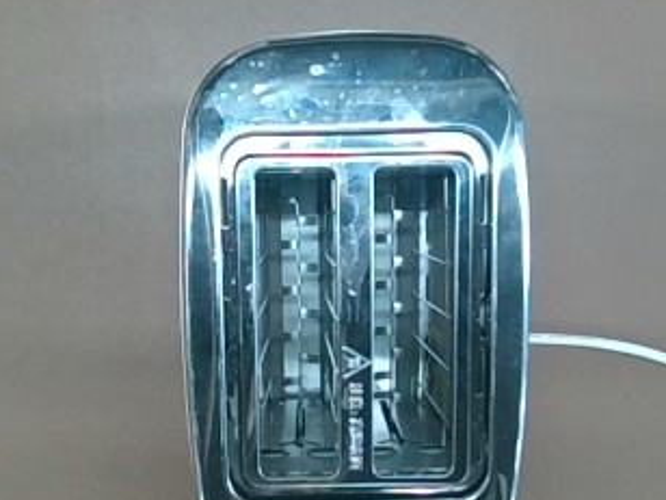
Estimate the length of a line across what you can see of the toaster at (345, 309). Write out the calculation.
Actual span ≈ 15.5 cm
Edge pixels: (182, 309), (528, 309)
Span in pixels = 528 − 182 = 346 px
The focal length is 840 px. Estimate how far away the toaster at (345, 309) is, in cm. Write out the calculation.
Distance = focal length × actual span / span in pixels = 840 × 15.5 / 346 = 37.6 cm
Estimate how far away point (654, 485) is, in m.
0.57
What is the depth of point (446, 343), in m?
0.41
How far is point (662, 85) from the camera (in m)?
0.54
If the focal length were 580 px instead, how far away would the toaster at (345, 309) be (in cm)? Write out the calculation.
Distance = focal length × actual span / span in pixels = 580 × 15.5 / 346 = 26.0 cm
